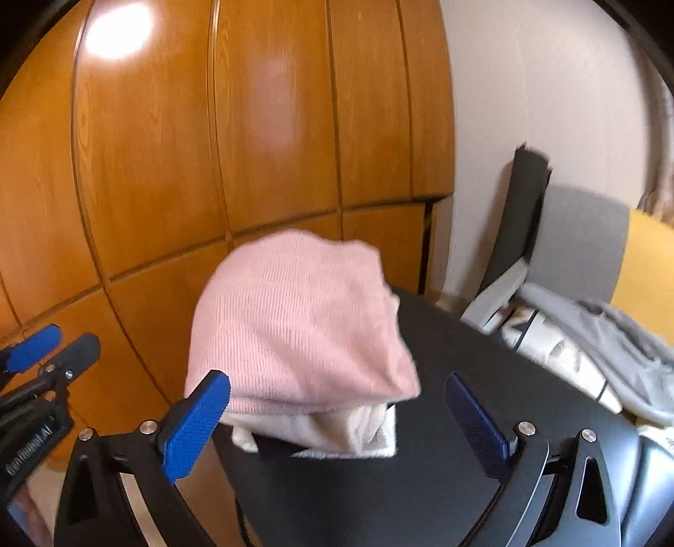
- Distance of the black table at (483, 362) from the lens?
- Around 14.9 in.
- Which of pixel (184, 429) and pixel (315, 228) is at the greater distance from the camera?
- Pixel (315, 228) lies farther out.
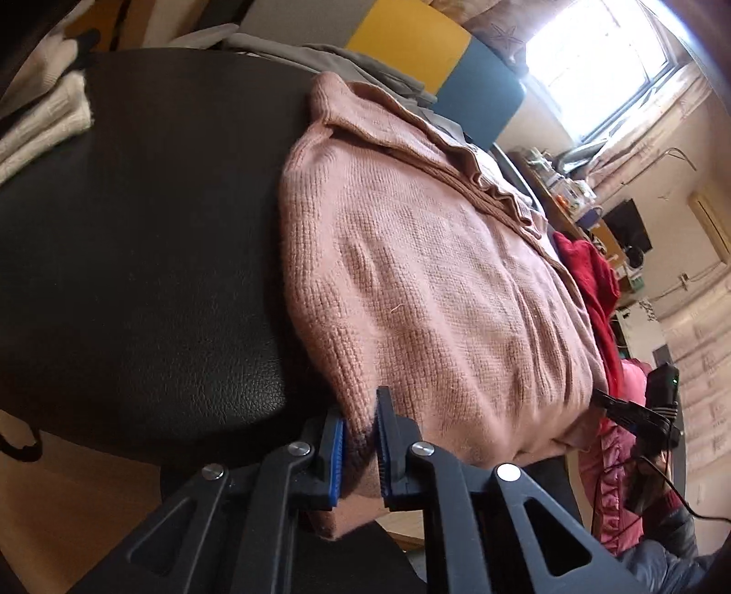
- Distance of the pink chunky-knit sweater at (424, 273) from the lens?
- Around 7.2 in.
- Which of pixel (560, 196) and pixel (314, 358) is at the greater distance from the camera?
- Pixel (560, 196) lies farther out.
